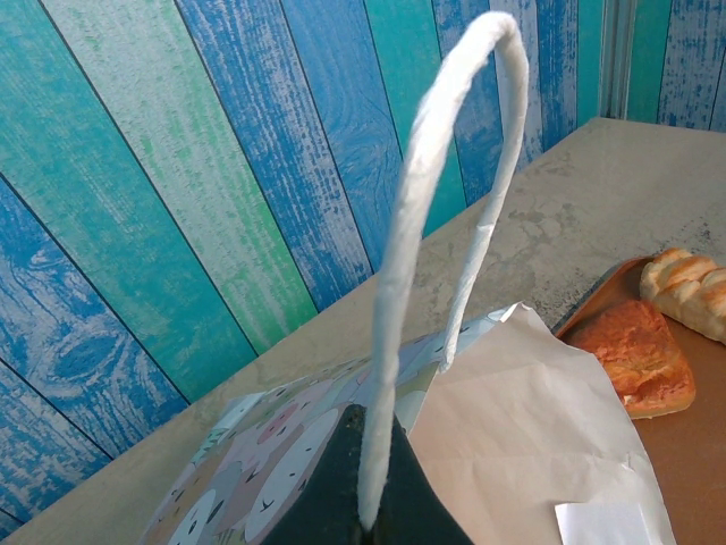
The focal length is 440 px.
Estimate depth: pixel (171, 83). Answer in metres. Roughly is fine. It's about 0.40 metres away.
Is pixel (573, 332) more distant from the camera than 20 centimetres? yes
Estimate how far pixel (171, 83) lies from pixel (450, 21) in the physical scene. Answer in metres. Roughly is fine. Looks like 0.35 metres.
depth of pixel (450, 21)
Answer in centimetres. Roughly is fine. Pixel (450, 21) sits about 55 centimetres away.
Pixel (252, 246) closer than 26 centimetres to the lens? no
